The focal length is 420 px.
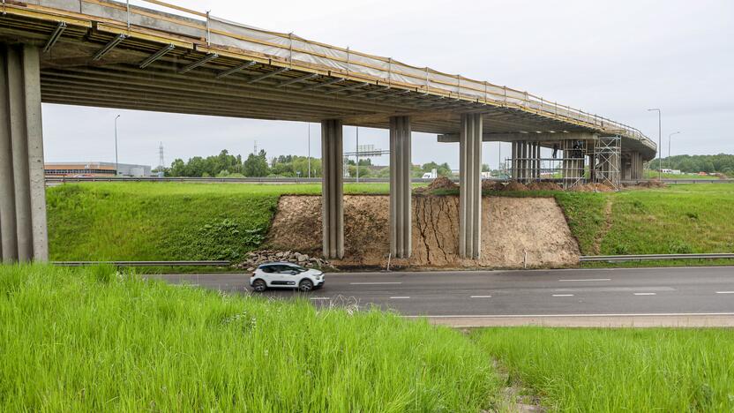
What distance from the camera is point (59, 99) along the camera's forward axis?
21.4m

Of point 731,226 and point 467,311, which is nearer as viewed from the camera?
point 467,311

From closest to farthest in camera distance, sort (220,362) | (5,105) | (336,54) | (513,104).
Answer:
(220,362), (5,105), (336,54), (513,104)

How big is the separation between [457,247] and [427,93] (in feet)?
39.1

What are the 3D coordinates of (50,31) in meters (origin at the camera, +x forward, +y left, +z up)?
(11.91, 9.05, 5.01)

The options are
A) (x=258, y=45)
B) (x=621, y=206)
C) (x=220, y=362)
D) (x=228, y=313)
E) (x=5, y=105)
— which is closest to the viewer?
(x=220, y=362)

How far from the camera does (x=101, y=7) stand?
41.3ft

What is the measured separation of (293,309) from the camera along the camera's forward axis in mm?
6695

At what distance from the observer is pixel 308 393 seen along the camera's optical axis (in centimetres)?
359

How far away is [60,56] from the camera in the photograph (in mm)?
14086

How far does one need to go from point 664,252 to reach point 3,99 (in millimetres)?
36153

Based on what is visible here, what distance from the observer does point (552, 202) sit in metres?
35.4

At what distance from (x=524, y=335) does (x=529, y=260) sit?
2026cm

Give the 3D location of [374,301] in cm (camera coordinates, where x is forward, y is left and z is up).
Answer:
(1881, -34, -429)

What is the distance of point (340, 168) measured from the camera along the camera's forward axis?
29312 mm

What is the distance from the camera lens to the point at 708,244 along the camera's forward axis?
29203mm

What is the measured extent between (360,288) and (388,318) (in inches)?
577

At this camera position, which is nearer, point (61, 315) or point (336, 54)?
point (61, 315)

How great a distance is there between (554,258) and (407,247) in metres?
10.2

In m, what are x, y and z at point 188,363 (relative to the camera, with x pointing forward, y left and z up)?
(4.07, 1.75, -1.53)

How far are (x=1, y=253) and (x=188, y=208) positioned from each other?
21.1 metres

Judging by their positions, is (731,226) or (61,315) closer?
(61,315)

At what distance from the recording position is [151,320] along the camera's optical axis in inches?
215
